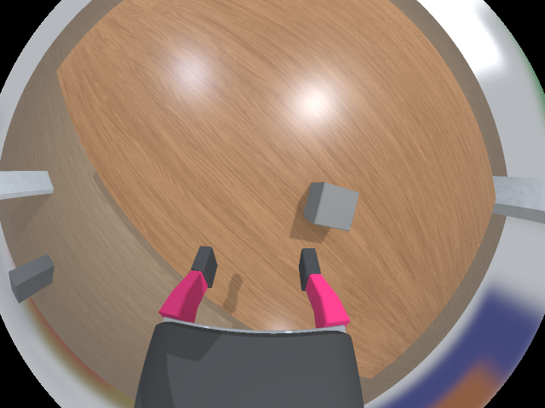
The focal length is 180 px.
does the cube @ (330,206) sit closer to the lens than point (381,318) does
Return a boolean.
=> true
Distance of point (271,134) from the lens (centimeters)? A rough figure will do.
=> 24 cm
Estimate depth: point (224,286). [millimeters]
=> 261 mm
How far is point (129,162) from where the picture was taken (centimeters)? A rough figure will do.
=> 22 cm
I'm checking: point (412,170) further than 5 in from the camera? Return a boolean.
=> true
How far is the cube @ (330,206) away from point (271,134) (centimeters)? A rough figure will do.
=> 13 cm
